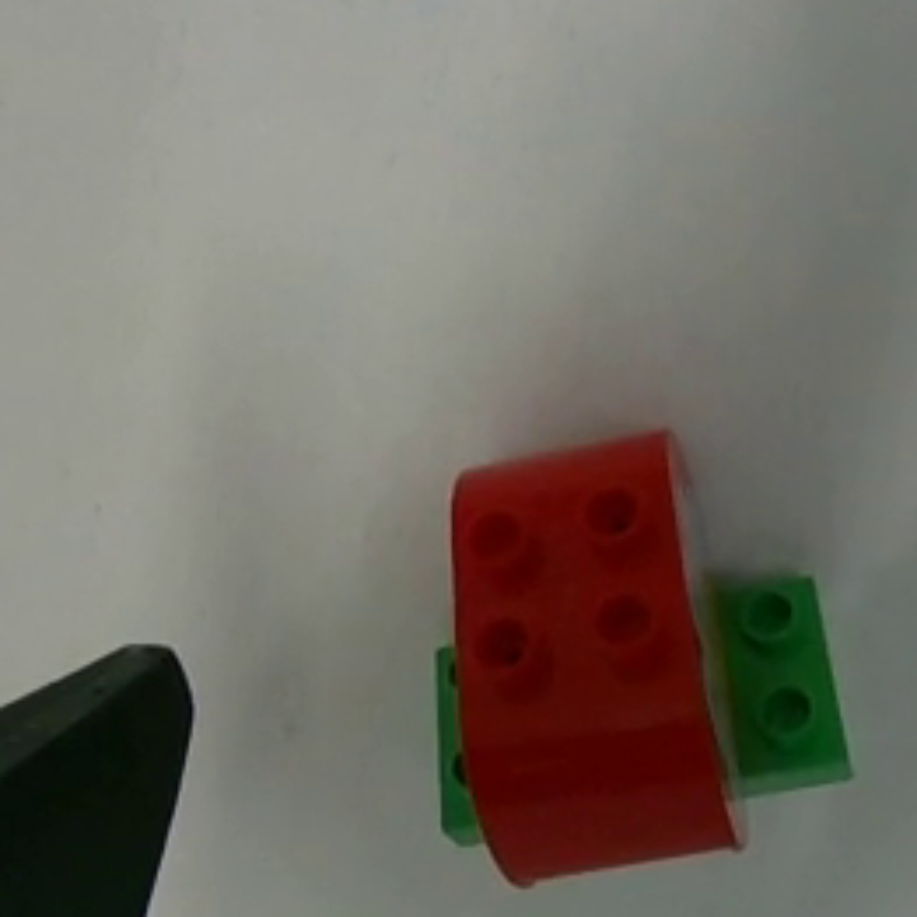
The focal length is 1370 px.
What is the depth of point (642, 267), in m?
0.20
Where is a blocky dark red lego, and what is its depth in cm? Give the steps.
Pixel: (582, 663)
Opposite edges: (545, 455), (613, 866)
Span in the image = sqrt((613 - 545)**2 + (866 - 455)**2) = 417 px
Real span ~ 5.7 cm
Depth = focal length * real span / span in the image = 1370 * 5.7 / 417 = 18.7 cm
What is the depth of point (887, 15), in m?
0.19
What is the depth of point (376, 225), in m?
0.20
